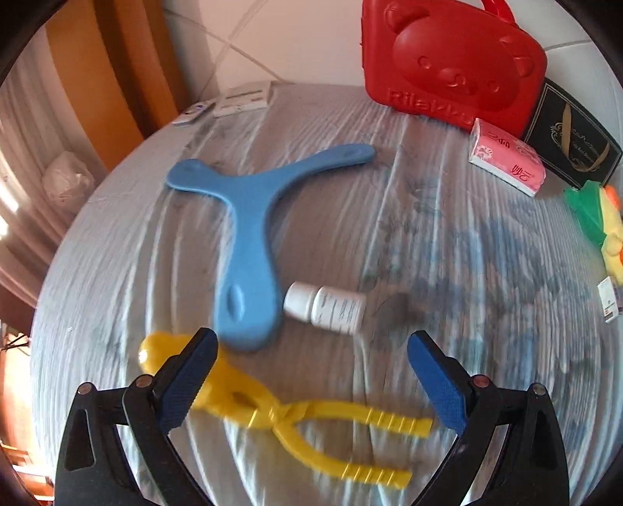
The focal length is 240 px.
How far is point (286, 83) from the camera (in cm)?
41.6
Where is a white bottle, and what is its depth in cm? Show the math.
Location: (336, 310)
Edge pixels: (284, 299), (363, 315)
Apparent span = sqrt((363 - 284)^2 + (315 - 299)^2) = 81 px
Physical span ≈ 5.0 cm
Depth = focal length * physical span / apparent span = 240 * 5.0 / 81 = 14.8 cm
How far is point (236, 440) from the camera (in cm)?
11.6
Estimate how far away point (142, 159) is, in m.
0.309
